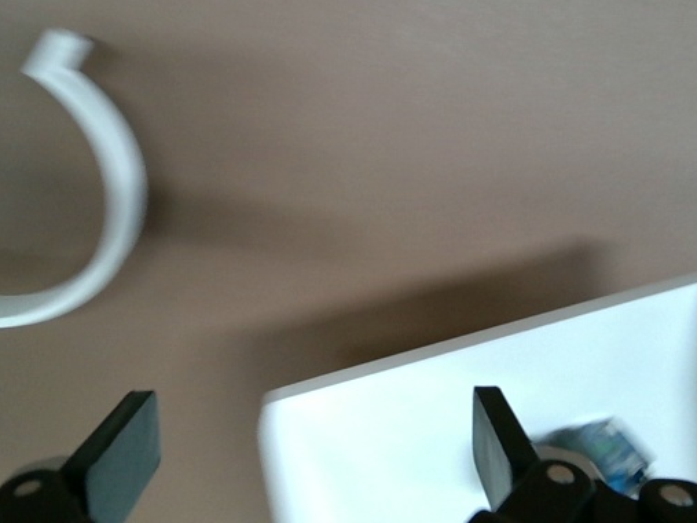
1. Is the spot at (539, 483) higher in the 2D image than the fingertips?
No.
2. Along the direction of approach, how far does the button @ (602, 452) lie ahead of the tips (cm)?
13.2 centimetres.
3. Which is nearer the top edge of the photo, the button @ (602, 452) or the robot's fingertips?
The robot's fingertips.
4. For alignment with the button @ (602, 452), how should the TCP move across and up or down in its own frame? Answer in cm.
Right 15.4 centimetres, then down 9.5 centimetres.
